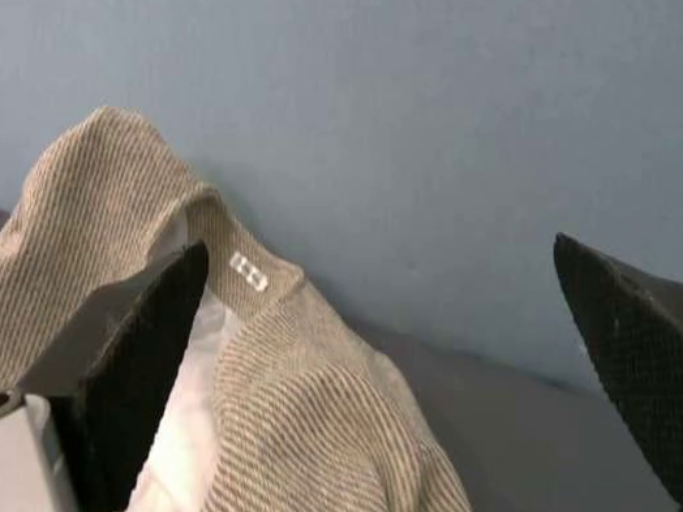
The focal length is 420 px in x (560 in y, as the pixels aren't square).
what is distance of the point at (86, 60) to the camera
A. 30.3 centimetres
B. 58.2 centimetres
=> B
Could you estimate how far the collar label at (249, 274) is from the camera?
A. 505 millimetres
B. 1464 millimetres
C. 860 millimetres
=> A
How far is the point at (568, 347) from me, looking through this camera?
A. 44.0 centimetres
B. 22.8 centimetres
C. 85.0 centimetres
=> A
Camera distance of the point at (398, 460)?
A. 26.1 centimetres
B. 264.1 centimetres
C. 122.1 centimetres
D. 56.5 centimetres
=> A
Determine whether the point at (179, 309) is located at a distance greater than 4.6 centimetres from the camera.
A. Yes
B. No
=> A
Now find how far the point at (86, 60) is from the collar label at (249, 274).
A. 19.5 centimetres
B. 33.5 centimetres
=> B
